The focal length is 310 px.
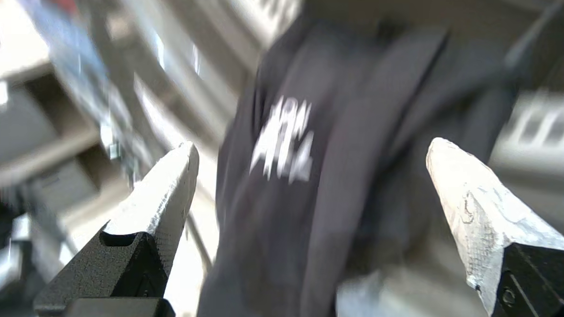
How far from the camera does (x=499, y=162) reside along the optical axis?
14.8 cm

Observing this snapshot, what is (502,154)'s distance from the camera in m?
0.148

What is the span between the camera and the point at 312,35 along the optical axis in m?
0.202

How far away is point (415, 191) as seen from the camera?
183 millimetres

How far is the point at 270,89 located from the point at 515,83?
0.144 meters

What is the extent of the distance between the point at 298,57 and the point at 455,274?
0.531 feet

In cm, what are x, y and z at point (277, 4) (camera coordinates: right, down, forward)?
(-0.3, -10.4, 21.0)

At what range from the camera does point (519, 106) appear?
0.147m

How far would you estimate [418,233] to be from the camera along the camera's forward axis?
19.0 centimetres

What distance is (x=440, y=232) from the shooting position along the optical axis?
0.185m

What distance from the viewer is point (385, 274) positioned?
204mm

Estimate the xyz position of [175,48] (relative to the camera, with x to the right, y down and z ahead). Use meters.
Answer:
(-0.091, -0.095, 0.272)

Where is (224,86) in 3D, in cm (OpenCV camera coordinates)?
(-4.9, -6.1, 26.7)

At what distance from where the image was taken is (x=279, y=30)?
208mm
